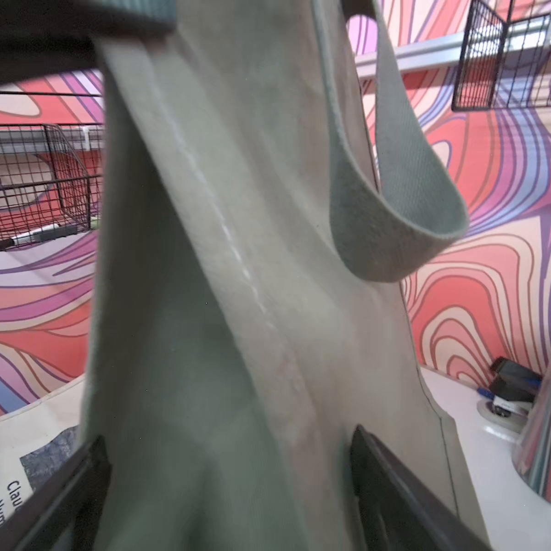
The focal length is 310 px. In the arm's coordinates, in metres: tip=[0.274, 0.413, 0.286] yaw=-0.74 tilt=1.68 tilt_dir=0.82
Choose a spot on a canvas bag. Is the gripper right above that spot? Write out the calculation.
Canvas bag: at (205, 255)
Where the gripper would land: (237, 451)
Error right in the image ≈ -0.006 m
Error up in the image ≈ -0.004 m
Image right, in the arm's axes = (cos(yaw), sin(yaw)) = (cos(-0.74), sin(-0.74)) = (0.738, -0.674)
Image up, in the arm's axes = (-sin(yaw), cos(yaw)) = (0.674, 0.738)
Move = error right · image right + error up · image up = -0.006 · (0.738, -0.674) + (-0.004) · (0.674, 0.738) = (-0.007, 0.001) m
Goal = tip + move = (0.274, 0.413) + (-0.007, 0.001) = (0.267, 0.414) m
Length of the move = √((-0.007)² + 0.001²) = 0.007 m
Lined up (within 0.02 m)? 0.007 < 0.02, so yes
